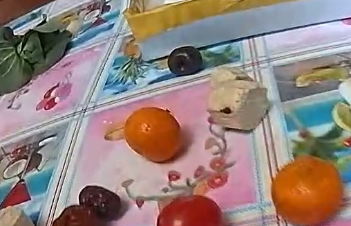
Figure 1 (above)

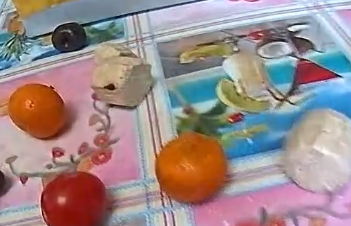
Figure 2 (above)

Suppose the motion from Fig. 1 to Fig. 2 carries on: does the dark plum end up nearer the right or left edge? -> left
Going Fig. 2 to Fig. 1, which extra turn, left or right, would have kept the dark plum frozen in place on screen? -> right
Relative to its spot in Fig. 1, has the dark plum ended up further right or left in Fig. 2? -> left
